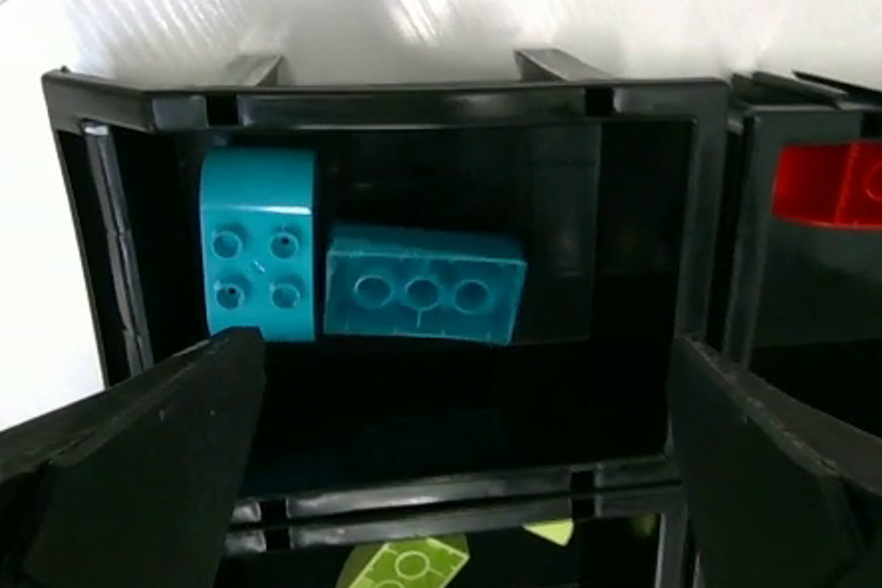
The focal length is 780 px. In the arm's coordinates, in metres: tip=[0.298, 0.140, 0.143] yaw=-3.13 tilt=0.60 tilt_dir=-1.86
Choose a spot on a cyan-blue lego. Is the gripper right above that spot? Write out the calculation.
Cyan-blue lego: at (257, 189)
Going straight down, the gripper lands at: (404, 197)
Offset right in the image ~ -0.046 m
Offset up in the image ~ 0.013 m
Image right, in the arm's axes = (cos(yaw), sin(yaw)) = (cos(-3.13), sin(-3.13)) = (-1.000, -0.012)
Image up, in the arm's axes = (-sin(yaw), cos(yaw)) = (0.012, -1.000)
Move = offset right * image right + offset up * image up = -0.046 * (-1.000, -0.012) + 0.013 * (0.012, -1.000) = (0.046, -0.012) m
Target = tip + move = (0.298, 0.140) + (0.046, -0.012) = (0.344, 0.128) m
Length of the move = sqrt(0.046**2 + (-0.012)**2) = 0.048 m
Lined up (within 0.02 m)? 0.048 >= 0.02, so no
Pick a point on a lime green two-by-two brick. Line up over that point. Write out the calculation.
Lime green two-by-two brick: at (388, 585)
Going straight down, the gripper lands at: (404, 197)
Offset right in the image ~ -0.013 m
Offset up in the image ~ -0.148 m
Image right, in the arm's axes = (cos(yaw), sin(yaw)) = (cos(-3.13), sin(-3.13)) = (-1.000, -0.012)
Image up, in the arm's axes = (-sin(yaw), cos(yaw)) = (0.012, -1.000)
Move = offset right * image right + offset up * image up = -0.013 * (-1.000, -0.012) + (-0.148) * (0.012, -1.000) = (0.011, 0.148) m
Target = tip + move = (0.298, 0.140) + (0.011, 0.148) = (0.309, 0.288) m
Length of the move = sqrt(0.011**2 + 0.148**2) = 0.148 m
Lined up before the move (within 0.02 m)? 0.148 >= 0.02, so no
